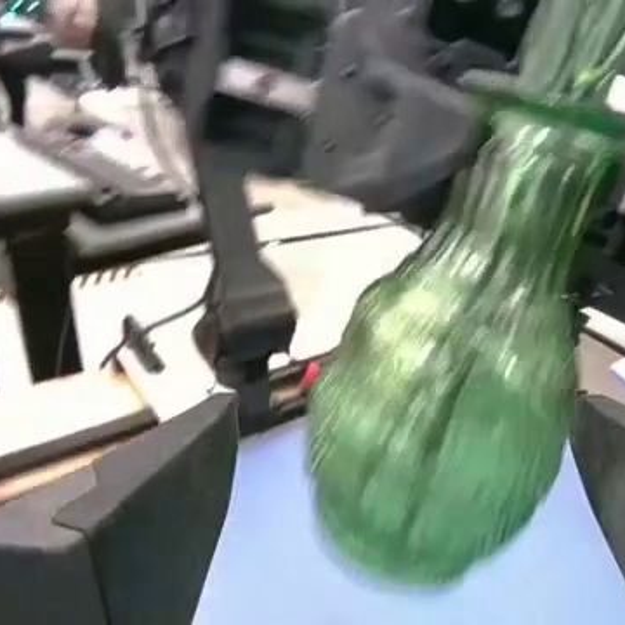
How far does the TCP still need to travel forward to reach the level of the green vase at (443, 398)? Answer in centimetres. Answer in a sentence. The axial distance from the jaws to the green vase at (443, 398) is 1.1 cm.
